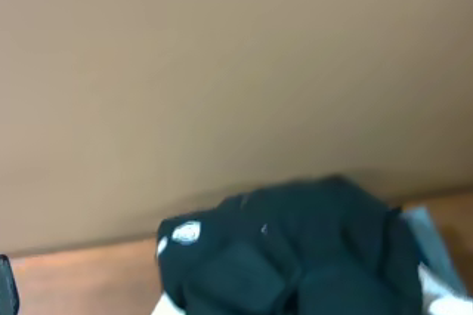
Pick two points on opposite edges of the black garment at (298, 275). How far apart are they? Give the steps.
Real size: about 20.0 cm
Edges: (161, 275), (417, 275)
Size in the image = 417 - 161 = 256 px
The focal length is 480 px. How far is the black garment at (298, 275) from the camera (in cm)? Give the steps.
Distance from the camera = focal length * real size / size in the image = 480 * 20.0 / 256 = 37.5 cm
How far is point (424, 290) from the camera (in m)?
0.387
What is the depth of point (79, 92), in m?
0.415
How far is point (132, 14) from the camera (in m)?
0.369
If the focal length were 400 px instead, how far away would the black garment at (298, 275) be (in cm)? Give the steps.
Distance from the camera = focal length * real size / size in the image = 400 * 20.0 / 256 = 31.2 cm
